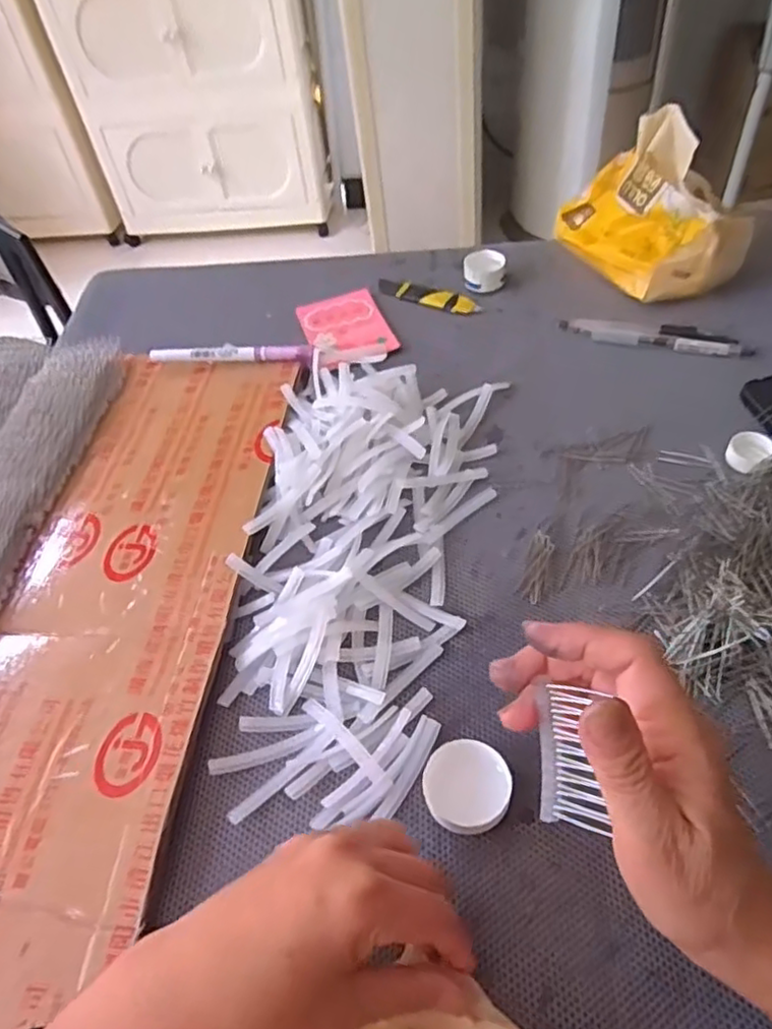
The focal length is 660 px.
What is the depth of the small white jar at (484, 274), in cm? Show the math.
Edges: (484, 248), (484, 294)
True size across the line of sight ≈ 4.3 cm
Size in the image = 294 − 248 = 46 px
Depth = focal length × true size ÷ size in the image = 660 × 4.3 ÷ 46 = 61.7 cm
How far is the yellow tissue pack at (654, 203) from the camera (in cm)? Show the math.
Edges: (680, 107), (559, 242)
True size across the line of sight ≈ 15.7 cm
Size in the image = √((680 − 559)² + (242 − 107)²) = 181 px
Depth = focal length × true size ÷ size in the image = 660 × 15.7 ÷ 181 = 57.2 cm
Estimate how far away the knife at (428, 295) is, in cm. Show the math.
Edges: (378, 286), (479, 309)
True size across the line of sight ≈ 9.4 cm
Size in the image = √((479 − 378)² + (309 − 286)²) = 104 px
Depth = focal length × true size ÷ size in the image = 660 × 9.4 ÷ 104 = 59.7 cm
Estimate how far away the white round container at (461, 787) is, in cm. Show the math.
Edges: (465, 738), (465, 836)
True size across the line of sight ≈ 4.9 cm
Size in the image = 836 − 738 = 98 px
Depth = focal length × true size ÷ size in the image = 660 × 4.9 ÷ 98 = 33.0 cm
